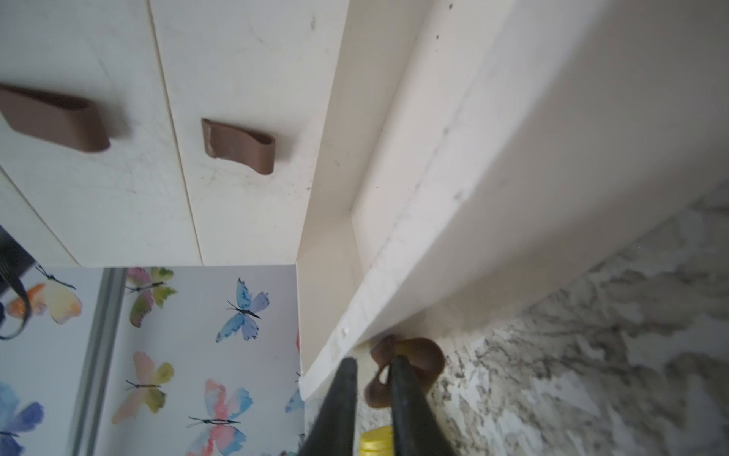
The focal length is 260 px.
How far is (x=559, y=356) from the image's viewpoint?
3.88 inches

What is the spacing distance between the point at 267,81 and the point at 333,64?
0.034 metres

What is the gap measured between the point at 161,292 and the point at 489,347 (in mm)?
701

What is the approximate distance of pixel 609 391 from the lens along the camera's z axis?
0.277 feet

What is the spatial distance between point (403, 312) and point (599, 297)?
0.227 ft

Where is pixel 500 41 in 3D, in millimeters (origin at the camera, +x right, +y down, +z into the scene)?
(19, -25, 37)

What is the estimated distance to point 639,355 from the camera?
78 mm

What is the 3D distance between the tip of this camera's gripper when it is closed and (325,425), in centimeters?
3.4

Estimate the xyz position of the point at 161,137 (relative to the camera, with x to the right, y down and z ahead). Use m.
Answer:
(-0.106, -0.043, 0.132)

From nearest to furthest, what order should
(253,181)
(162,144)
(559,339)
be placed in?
(559,339) < (162,144) < (253,181)

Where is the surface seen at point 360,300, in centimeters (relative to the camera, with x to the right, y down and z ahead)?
(-0.2, 2.3, 8.6)

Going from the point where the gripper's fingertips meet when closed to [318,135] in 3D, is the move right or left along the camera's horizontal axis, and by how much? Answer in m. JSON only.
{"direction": "left", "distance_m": 0.029}

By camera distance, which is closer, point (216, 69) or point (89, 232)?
point (216, 69)

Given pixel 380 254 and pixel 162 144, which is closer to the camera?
pixel 380 254

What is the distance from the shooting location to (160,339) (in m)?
0.555

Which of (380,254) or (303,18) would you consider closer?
(380,254)

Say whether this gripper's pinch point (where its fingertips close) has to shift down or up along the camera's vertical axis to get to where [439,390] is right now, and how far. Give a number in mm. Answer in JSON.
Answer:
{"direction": "down", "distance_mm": 46}

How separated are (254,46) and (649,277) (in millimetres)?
168

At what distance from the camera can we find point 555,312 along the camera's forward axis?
10.1 cm

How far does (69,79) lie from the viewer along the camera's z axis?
107 millimetres

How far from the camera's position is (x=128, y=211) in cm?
16.1

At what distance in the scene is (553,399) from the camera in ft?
0.329

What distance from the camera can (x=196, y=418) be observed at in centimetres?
54.1

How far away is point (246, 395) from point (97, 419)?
9.75 inches

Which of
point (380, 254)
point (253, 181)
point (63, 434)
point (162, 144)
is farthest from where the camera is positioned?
point (63, 434)

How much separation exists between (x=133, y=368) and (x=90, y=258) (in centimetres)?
51.0

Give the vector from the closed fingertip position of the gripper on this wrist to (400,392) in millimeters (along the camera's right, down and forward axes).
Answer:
(9, -6, -21)
